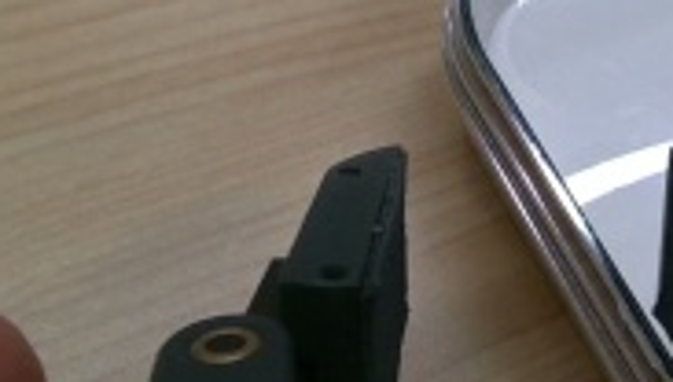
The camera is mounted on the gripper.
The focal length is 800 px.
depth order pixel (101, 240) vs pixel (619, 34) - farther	pixel (619, 34)
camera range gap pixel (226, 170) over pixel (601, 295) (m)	0.045
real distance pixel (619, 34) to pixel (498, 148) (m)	0.053
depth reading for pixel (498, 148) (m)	0.132
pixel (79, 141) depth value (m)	0.143
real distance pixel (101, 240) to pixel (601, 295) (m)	0.080
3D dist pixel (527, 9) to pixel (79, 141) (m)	0.092
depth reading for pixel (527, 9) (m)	0.166
